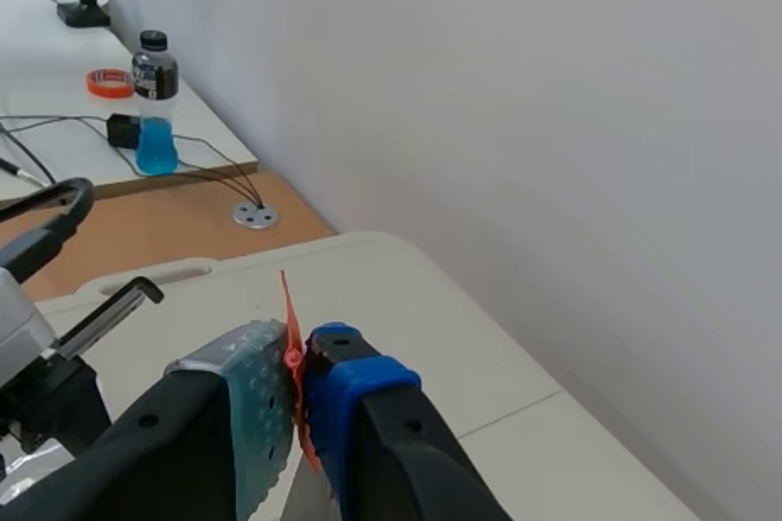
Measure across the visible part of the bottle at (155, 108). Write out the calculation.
True span ≈ 22.6 cm
Endpoints: (155, 31), (155, 174)
Span in pixels = 174 − 31 = 143 px
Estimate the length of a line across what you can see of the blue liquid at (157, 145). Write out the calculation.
True span ≈ 8.9 cm
Endpoints: (157, 118), (157, 174)
Span in pixels = 174 − 118 = 56 px
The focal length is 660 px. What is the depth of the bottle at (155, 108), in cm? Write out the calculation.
Distance = focal length × true span / span in pixels = 660 × 22.6 / 143 = 104.3 cm
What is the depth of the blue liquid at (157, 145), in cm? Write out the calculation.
Distance = focal length × true span / span in pixels = 660 × 8.9 / 56 = 104.9 cm
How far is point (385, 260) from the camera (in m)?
0.680
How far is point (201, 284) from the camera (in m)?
0.607
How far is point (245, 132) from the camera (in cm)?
124.3
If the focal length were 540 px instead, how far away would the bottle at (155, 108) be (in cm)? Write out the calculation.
Distance = focal length × true span / span in pixels = 540 × 22.6 / 143 = 85.3 cm
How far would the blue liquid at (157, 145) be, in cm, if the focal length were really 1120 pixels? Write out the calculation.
Distance = focal length × true span / span in pixels = 1120 × 8.9 / 56 = 178.0 cm
